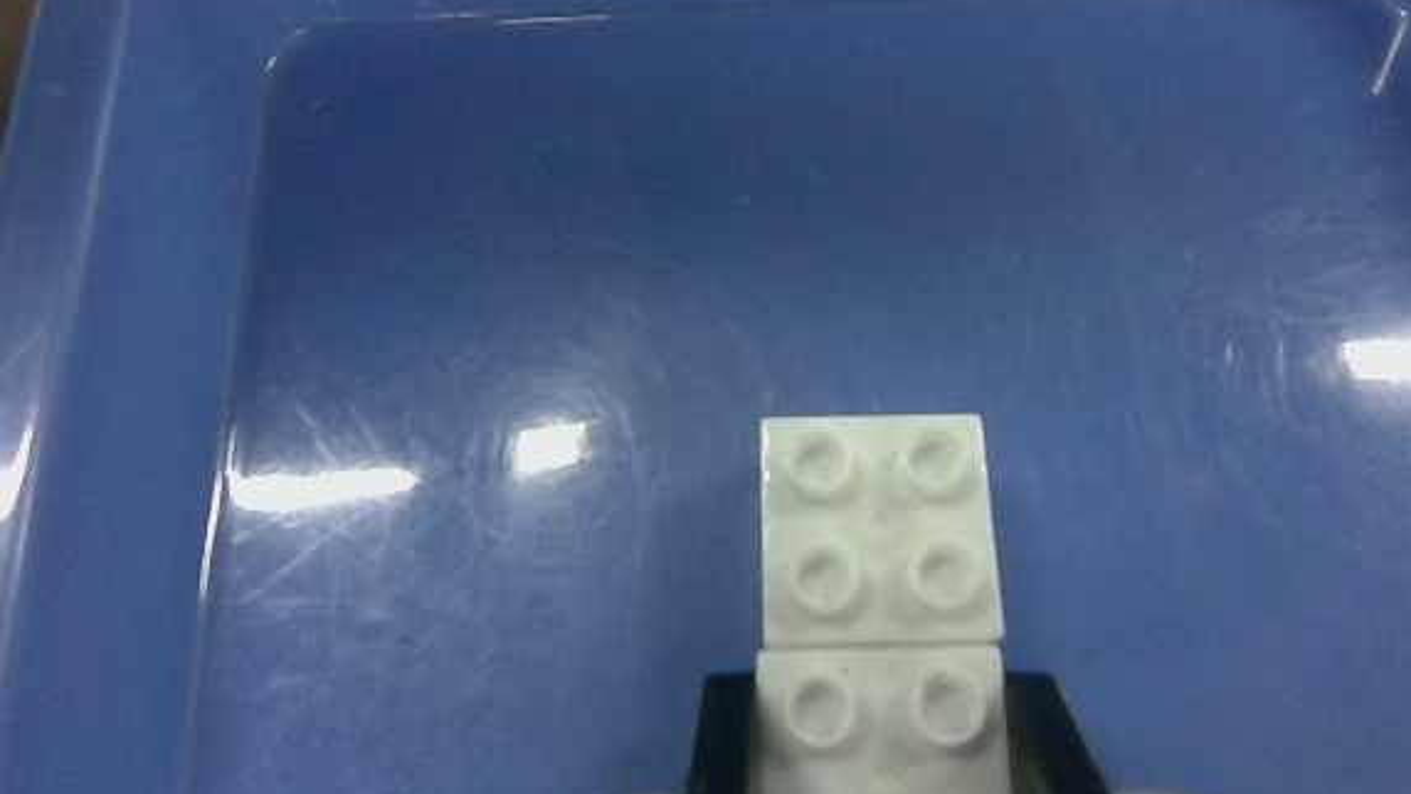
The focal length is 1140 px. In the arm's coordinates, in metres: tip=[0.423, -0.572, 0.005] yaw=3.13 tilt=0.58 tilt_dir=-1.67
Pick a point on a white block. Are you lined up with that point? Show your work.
White block: at (879, 556)
Going straight down, the gripper lands at: (881, 753)
Error right in the picture ≈ -0.001 m
Error up in the picture ≈ 0.023 m
Picture right, in the arm's axes = (cos(yaw), sin(yaw)) = (cos(3.13), sin(3.13)) = (-1.000, 0.012)
Picture up, in the arm's axes = (-sin(yaw), cos(yaw)) = (-0.012, -1.000)
Move = error right × picture right + error up × picture up = -0.001 × (-1.000, 0.012) + 0.023 × (-0.012, -1.000) = (0.001, -0.023) m
Target = tip + move = (0.423, -0.572) + (0.001, -0.023) = (0.424, -0.595) m
Distance to move = √(0.001² + (-0.023)²) = 0.023 m
Lined up (within 0.02 m)? 0.023 ≥ 0.02, so no
